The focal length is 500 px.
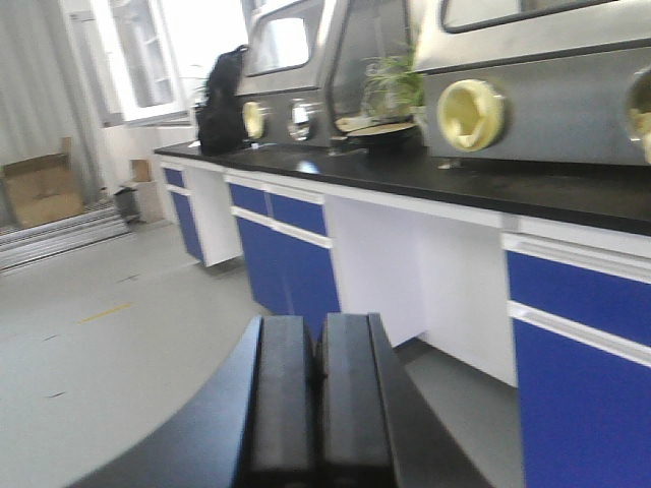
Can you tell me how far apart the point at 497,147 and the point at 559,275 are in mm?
329

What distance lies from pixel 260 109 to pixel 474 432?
1390 millimetres

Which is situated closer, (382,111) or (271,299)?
(382,111)

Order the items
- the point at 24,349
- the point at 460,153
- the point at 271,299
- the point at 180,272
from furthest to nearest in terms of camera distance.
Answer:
1. the point at 180,272
2. the point at 24,349
3. the point at 271,299
4. the point at 460,153

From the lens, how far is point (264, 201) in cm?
187.5

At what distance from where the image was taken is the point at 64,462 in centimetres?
157.0

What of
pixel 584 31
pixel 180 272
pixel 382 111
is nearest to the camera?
pixel 584 31

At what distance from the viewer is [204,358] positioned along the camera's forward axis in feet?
6.704

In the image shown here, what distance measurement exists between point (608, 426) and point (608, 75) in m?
0.608

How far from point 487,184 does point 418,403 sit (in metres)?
1.000

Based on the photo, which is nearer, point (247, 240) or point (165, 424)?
point (165, 424)

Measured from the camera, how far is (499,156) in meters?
1.089

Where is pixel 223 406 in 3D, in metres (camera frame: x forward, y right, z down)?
(0.087, -0.016, 0.032)

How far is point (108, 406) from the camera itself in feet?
5.996

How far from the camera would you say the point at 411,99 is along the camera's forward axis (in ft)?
5.173

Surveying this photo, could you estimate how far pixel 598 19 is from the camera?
83.6cm

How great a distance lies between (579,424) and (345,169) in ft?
2.699

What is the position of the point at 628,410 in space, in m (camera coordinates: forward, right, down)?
(0.847, 0.525, 0.318)

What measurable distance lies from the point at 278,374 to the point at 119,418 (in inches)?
74.62

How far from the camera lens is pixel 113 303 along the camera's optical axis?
9.198 ft

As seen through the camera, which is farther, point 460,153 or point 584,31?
point 460,153

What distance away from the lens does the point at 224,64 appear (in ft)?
7.055

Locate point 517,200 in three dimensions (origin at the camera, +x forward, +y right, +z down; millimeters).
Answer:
(905, 363, -37)
